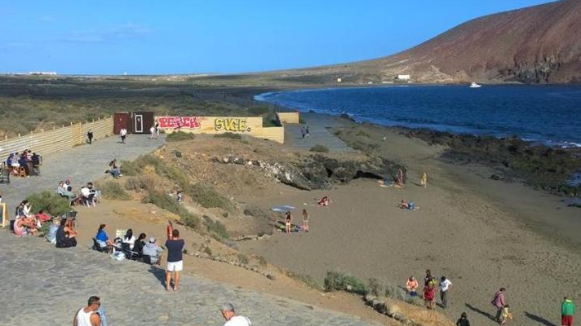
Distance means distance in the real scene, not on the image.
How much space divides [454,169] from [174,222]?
2934 centimetres

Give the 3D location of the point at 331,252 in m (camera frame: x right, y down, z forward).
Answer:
(1.36, 2.96, 24.33)

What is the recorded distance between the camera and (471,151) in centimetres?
5768

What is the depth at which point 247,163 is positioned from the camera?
36587 mm

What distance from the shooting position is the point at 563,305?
1748 centimetres

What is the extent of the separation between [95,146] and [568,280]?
79.4 feet

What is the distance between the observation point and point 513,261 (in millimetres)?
24335

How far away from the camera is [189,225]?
2317cm

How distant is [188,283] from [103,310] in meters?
2.20

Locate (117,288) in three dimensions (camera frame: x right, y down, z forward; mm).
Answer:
(-3303, 2403, 13964)

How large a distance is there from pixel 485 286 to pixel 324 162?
19.3 meters

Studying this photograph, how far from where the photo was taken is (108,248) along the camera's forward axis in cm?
1711

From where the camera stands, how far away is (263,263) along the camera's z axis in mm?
20453

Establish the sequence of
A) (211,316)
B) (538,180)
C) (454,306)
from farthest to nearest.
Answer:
(538,180) > (454,306) > (211,316)

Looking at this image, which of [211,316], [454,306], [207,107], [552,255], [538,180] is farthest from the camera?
[207,107]

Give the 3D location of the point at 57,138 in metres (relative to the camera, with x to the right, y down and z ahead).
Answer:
(-10.81, -1.15, 34.14)

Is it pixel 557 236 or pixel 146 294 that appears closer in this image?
pixel 146 294

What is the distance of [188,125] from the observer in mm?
45484

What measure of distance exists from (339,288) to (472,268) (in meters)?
7.52

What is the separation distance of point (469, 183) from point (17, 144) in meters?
25.0

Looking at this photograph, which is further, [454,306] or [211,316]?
[454,306]

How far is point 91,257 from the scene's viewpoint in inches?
629

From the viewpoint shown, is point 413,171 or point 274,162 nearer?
point 274,162
